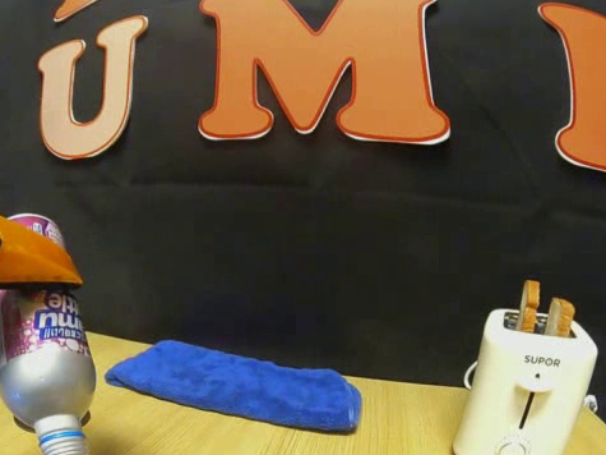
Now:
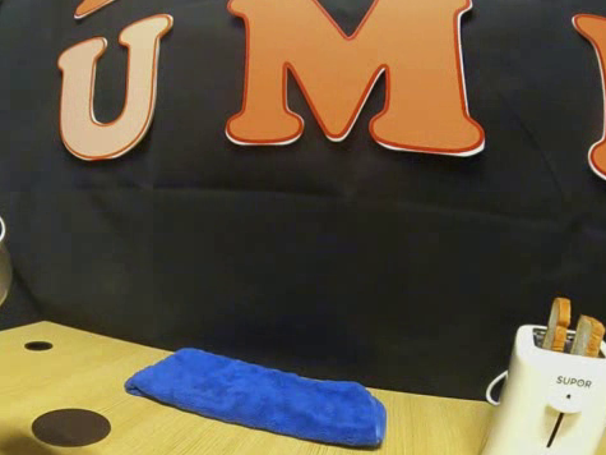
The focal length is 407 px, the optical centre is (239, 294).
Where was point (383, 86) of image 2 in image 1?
[349, 79]
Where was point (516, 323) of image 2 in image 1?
[488, 308]
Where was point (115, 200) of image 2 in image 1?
[94, 197]
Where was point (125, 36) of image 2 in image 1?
[103, 37]
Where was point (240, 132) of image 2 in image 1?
[212, 127]
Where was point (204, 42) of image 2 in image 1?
[178, 42]
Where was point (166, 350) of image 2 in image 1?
[146, 343]
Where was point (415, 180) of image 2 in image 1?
[383, 170]
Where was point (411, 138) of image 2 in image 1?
[377, 128]
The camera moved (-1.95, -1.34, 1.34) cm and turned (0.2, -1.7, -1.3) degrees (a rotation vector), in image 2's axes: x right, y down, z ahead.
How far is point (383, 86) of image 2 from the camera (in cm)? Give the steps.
In image 1: (349, 79)
Lens distortion: too large to triangulate
Depth ~ 46.1 cm
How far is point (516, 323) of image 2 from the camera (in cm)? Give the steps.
In image 1: (488, 308)
Lens distortion: too large to triangulate
Depth ~ 46.4 cm
